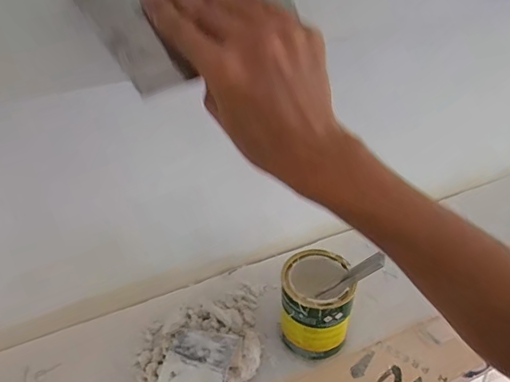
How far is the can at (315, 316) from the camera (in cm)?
63.1
